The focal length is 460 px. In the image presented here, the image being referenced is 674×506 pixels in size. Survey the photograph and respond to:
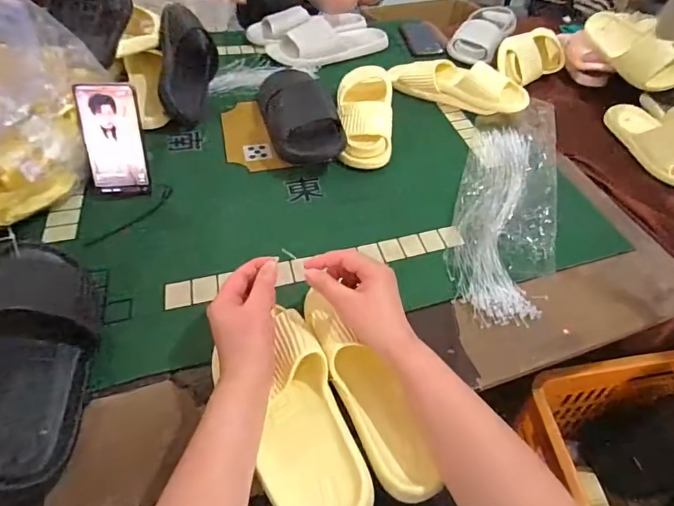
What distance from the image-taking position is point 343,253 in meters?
0.489

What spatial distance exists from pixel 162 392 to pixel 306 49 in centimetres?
76.2

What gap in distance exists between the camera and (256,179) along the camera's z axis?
0.767 metres

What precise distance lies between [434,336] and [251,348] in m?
0.222

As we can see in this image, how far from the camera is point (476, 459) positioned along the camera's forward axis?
40.4 centimetres

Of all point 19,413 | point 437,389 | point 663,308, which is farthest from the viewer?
point 663,308

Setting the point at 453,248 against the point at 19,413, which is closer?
the point at 19,413

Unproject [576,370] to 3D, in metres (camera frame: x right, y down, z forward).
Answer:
(0.371, 0.181, 0.673)

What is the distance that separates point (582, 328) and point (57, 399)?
1.885 feet

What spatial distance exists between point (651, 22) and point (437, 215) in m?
0.655

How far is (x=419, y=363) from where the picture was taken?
44.4 cm

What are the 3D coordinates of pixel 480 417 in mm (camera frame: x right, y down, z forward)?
(132, 148, 414)

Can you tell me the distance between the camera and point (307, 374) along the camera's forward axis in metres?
0.507

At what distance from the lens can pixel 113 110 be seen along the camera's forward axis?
2.228 ft

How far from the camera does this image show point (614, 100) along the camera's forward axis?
96.6cm

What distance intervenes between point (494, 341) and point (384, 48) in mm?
831

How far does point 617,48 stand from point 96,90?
3.351 feet

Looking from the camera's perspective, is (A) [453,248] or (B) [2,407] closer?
(B) [2,407]

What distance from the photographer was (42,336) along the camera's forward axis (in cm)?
51.3

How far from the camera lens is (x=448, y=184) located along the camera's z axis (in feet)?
2.415

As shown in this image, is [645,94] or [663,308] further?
[645,94]

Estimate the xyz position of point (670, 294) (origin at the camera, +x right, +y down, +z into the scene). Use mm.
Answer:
(452, 57, 565)

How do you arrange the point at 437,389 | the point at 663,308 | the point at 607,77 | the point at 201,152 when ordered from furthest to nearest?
the point at 607,77 → the point at 201,152 → the point at 663,308 → the point at 437,389
